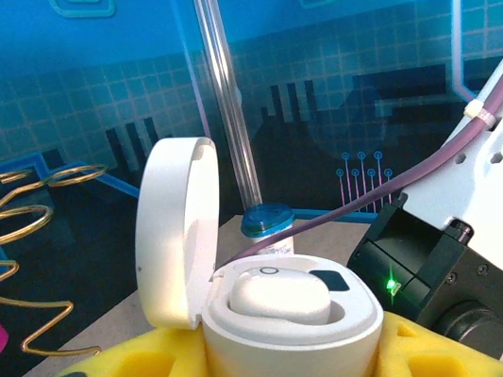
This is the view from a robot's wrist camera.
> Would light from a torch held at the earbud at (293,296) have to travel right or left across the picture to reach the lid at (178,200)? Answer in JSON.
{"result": "left"}
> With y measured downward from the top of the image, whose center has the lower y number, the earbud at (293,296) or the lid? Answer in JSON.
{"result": "the lid"}
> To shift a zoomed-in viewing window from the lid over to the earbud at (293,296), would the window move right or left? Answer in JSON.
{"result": "right"}
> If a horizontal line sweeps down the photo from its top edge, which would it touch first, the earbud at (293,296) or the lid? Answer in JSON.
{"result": "the lid"}
